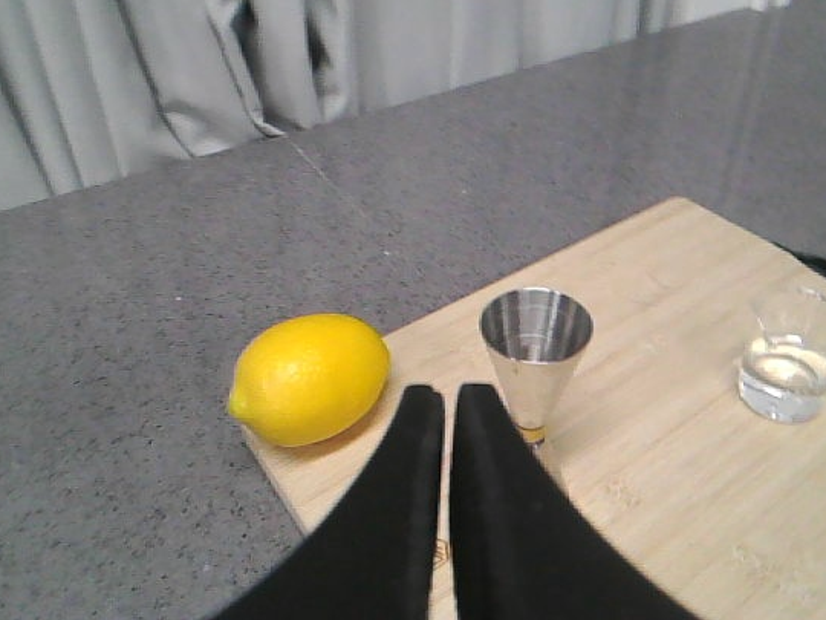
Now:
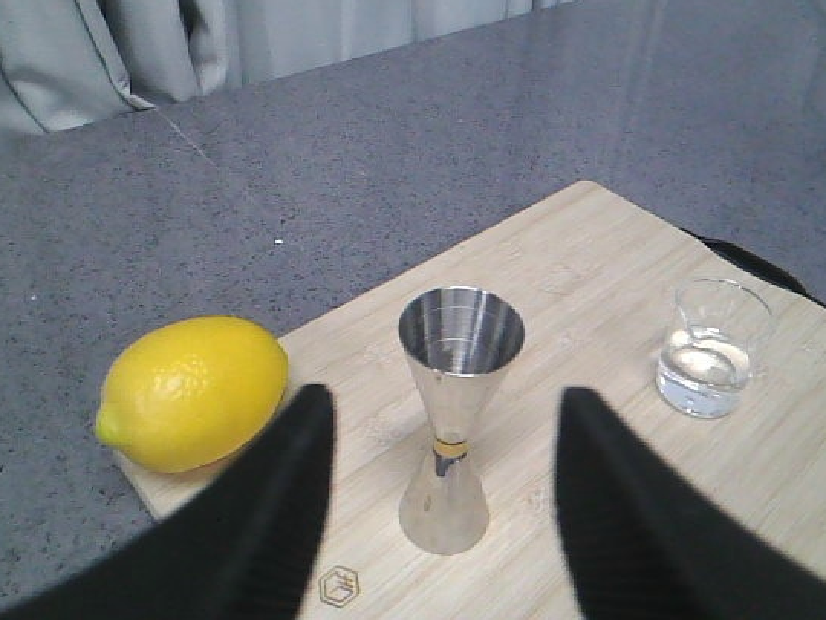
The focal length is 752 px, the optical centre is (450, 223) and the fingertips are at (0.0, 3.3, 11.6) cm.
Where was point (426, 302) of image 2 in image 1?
[505, 301]
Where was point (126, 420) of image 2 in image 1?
[252, 398]
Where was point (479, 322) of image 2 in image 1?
[553, 319]
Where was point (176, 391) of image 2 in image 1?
[294, 374]
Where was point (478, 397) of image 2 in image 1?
[551, 386]
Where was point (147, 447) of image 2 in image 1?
[270, 423]
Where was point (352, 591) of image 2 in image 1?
[442, 558]
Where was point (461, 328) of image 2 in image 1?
[536, 325]
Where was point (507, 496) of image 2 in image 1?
[586, 484]
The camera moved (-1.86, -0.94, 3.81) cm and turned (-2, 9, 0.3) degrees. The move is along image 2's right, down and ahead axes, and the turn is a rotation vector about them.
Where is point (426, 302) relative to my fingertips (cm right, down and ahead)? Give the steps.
Same point in image 1: (505, 301)
Lens distortion: small
Without the rotation = (505, 301) rotated by (2, -9, -0.3) degrees = (387, 275)
Shift in x = 387 - 426 = -39 px
Pixels from centre = 387 - 450 = -63 px
Depth = (focal length · move right - pixels from centre · move ahead) / shift = (752 · (-1.86) - (-63) · 3.81) / (-39) = (-1398.72 - (-240.03)) / (-39) = -1158.69 / (-39) = 29.7 cm
Right of the camera = (x - centre x) · depth / focal length = (426 - 450) · 29.7 / 752 = -0.9 cm
Down from the camera = (y - centre y) · depth / focal length = (302 - 223) · 29.7 / 752 = 3.1 cm
From the fingertips = (right, down, depth) - fingertips = (-0.9, 3.1, 29.7) - (0.0, 3.3, 11.6) = (-0.9, -0.2, 18.1) cm
If I closed now, would that point be between the fingertips? no
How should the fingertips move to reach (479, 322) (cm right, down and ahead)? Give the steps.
Same point in image 1: (553, 319)
Lens distortion: small
Without the rotation = (553, 319) rotated by (2, -9, -0.3) degrees = (434, 291)
Shift in x = 434 - 479 = -45 px
Pixels from centre = 434 - 450 = -16 px
Depth = (focal length · move right - pixels from centre · move ahead) / shift = (752 · (-1.86) - (-16) · 3.81) / (-45) = (-1398.72 - (-60.96)) / (-45) = -1337.76 / (-45) = 29.7 cm
Right of the camera = (x - centre x) · depth / focal length = (479 - 450) · 29.7 / 752 = 1.1 cm
Down from the camera = (y - centre y) · depth / focal length = (322 - 223) · 29.7 / 752 = 3.9 cm
From the fingertips = (right, down, depth) - fingertips = (1.1, 3.9, 29.7) - (0.0, 3.3, 11.6) = (1.1, 0.6, 18.1) cm
If I closed now, would that point be between the fingertips? no
